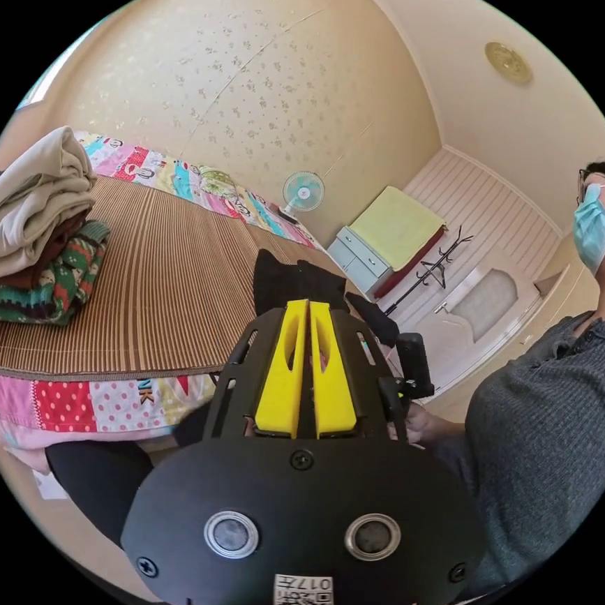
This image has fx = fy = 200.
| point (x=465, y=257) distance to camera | 1.83 metres |
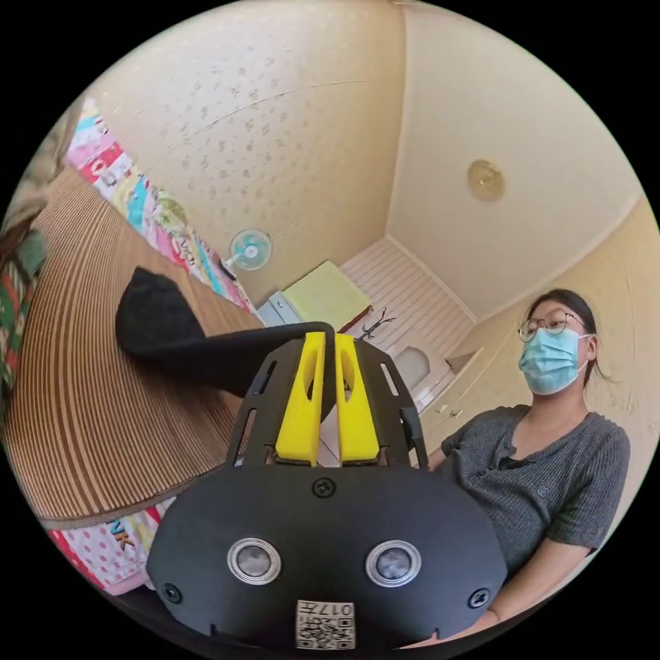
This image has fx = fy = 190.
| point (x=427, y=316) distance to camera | 2.70 metres |
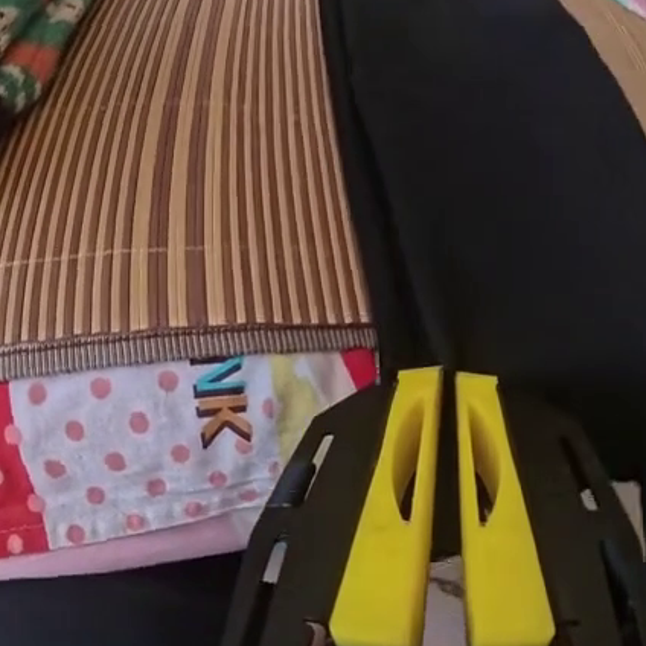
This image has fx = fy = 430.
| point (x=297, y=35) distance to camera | 0.29 metres |
